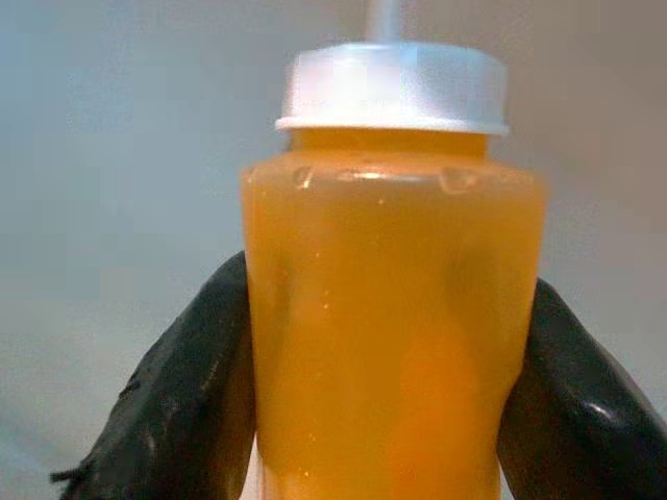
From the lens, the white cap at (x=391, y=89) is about 63 millimetres away.
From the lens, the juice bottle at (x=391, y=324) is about 61 millimetres away.
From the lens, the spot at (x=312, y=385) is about 65 millimetres away.
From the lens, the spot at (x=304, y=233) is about 60 millimetres away.
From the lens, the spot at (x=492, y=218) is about 60 millimetres away.
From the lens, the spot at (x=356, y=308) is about 61 millimetres away.
